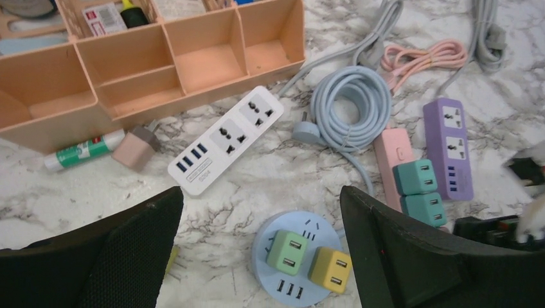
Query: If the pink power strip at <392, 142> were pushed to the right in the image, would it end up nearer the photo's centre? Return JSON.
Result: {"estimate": "no"}
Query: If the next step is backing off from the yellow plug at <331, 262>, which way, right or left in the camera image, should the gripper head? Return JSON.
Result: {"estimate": "left"}
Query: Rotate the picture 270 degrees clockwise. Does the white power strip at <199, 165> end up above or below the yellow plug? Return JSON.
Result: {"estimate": "below"}
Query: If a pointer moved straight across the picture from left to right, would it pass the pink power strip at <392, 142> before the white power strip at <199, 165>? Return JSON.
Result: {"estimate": "no"}
